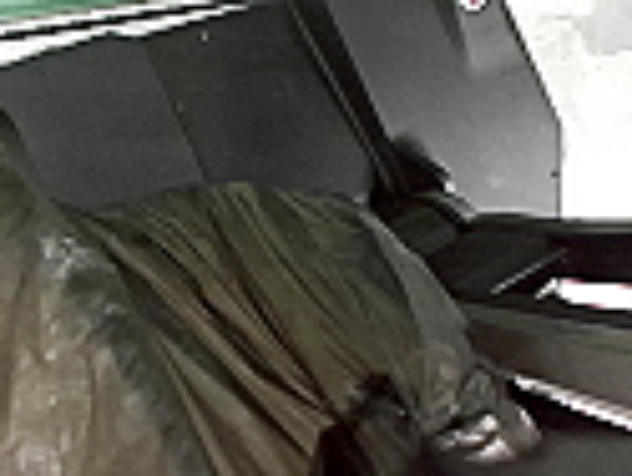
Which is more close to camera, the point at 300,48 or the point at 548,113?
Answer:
The point at 300,48
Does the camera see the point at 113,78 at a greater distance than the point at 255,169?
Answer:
Nope
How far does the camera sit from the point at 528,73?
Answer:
59.1 centimeters
